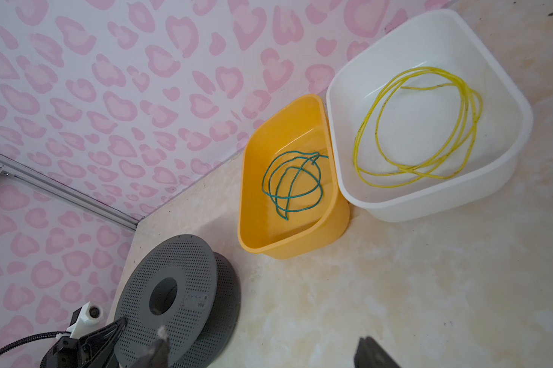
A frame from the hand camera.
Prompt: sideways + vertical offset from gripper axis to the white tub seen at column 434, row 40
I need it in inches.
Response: 9.1 inches right / 4.8 inches up

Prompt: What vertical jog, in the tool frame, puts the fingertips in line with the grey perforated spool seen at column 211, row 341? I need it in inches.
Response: 9.6 inches down

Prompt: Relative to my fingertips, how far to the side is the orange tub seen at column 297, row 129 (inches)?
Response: 2.8 inches right

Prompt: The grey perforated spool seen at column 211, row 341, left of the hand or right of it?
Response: left

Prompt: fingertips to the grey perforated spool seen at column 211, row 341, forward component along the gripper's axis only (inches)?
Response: 7.5 inches

